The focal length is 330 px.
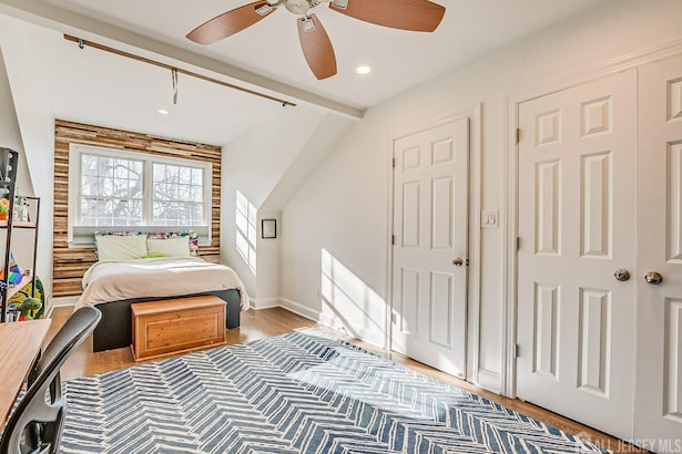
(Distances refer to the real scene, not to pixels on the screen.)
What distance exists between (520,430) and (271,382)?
1.64 m

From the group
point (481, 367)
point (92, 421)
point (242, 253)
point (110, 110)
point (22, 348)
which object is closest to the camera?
point (22, 348)

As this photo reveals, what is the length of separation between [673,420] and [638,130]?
4.85 feet

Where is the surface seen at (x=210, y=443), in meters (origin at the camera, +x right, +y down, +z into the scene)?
(-0.70, 1.15, 1.74)

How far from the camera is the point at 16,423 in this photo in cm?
72

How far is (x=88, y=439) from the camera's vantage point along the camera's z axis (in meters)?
1.74

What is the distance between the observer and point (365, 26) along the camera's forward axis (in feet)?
6.96

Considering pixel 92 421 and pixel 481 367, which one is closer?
pixel 92 421

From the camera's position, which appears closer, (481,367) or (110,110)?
(481,367)

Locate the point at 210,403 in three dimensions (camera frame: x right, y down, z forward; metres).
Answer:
(-0.85, 1.15, 2.13)

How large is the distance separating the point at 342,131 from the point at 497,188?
1904 mm

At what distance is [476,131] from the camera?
249cm

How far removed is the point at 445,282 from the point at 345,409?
4.07 ft

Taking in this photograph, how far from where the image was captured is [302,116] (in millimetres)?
3836

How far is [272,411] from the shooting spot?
2057mm

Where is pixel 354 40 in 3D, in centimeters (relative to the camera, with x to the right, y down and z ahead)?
(9, -128, 228)

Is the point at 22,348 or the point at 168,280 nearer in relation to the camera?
the point at 22,348

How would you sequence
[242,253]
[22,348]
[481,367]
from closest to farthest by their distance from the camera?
[22,348]
[481,367]
[242,253]

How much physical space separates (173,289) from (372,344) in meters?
2.07

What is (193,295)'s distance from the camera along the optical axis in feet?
11.3

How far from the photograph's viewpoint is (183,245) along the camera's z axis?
5013 millimetres

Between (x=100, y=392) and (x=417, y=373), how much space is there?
2295 mm

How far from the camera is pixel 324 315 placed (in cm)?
398
